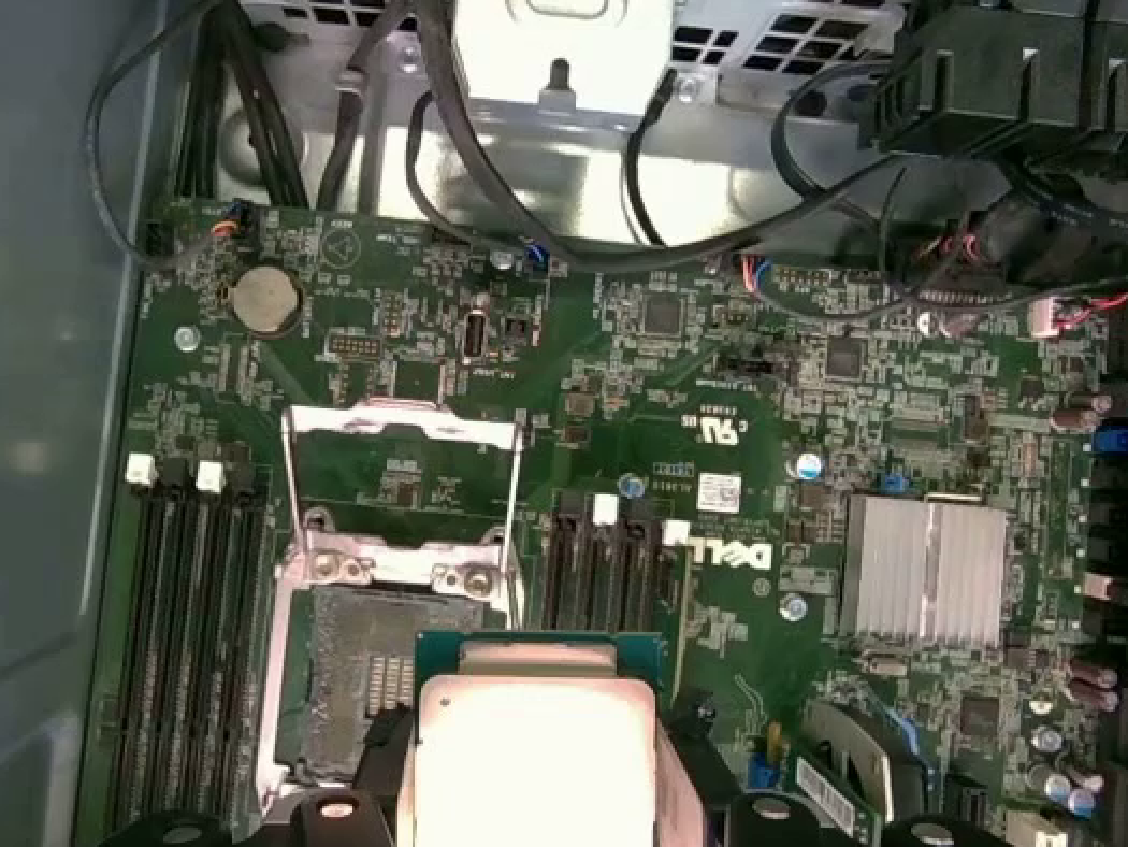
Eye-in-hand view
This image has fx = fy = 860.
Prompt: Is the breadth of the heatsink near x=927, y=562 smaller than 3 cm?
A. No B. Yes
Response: A

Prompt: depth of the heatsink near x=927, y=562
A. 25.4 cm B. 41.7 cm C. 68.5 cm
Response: A

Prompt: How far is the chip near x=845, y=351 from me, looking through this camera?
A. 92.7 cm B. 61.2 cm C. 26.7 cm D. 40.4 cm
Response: C

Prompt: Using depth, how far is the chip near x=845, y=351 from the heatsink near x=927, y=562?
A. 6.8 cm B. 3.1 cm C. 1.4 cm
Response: A

